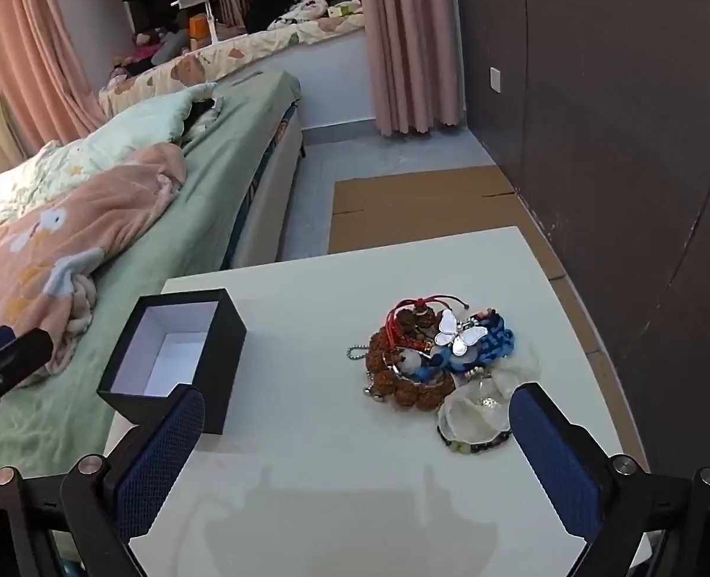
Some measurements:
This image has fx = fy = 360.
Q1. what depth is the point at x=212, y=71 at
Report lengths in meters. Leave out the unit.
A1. 1.461

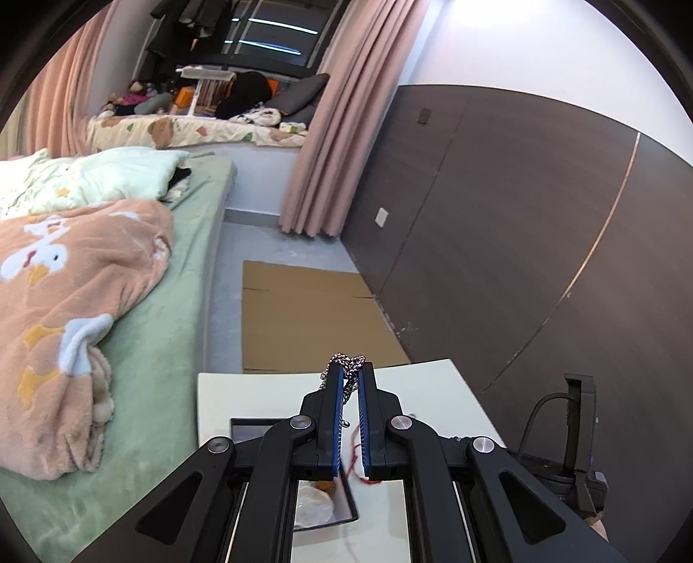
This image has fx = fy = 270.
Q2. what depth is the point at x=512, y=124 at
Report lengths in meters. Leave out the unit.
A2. 0.663

